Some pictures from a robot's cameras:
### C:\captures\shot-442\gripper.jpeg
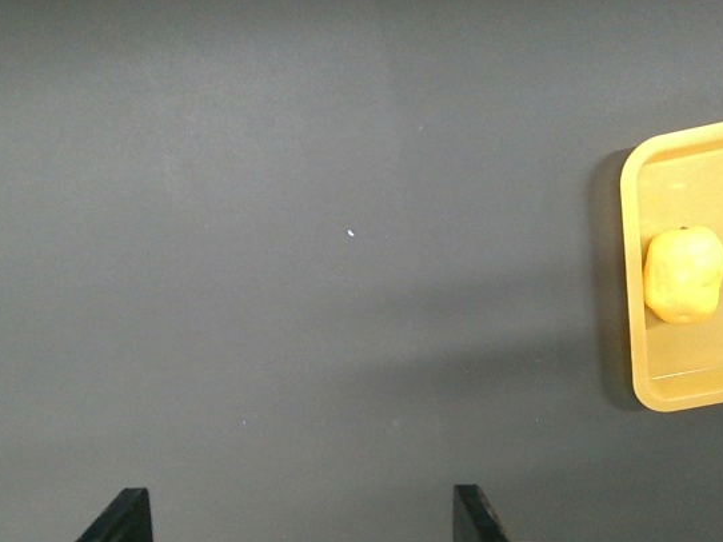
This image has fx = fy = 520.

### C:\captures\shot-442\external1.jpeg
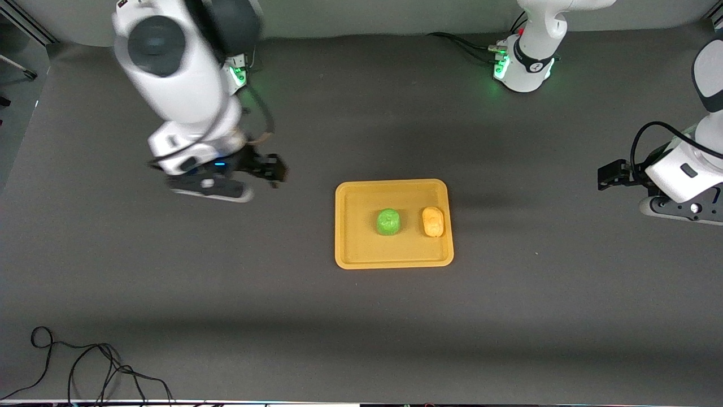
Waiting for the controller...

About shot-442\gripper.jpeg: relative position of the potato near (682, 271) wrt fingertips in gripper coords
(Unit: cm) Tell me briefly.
Roughly 31 centimetres right, 8 centimetres up and 30 centimetres forward.
